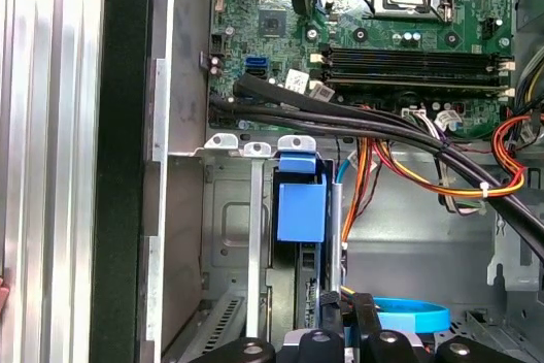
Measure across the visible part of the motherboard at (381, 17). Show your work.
Actual size: about 24.5 cm
Edges: (212, 17), (510, 17)
Size in the image = 510 - 212 = 298 px
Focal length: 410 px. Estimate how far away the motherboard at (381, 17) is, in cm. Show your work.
Depth = focal length * actual size / size in the image = 410 * 24.5 / 298 = 33.7 cm
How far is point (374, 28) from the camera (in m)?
0.332
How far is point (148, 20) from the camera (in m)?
0.171
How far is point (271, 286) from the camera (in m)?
0.189
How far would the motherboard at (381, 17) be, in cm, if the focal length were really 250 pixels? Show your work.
Depth = focal length * actual size / size in the image = 250 * 24.5 / 298 = 20.6 cm
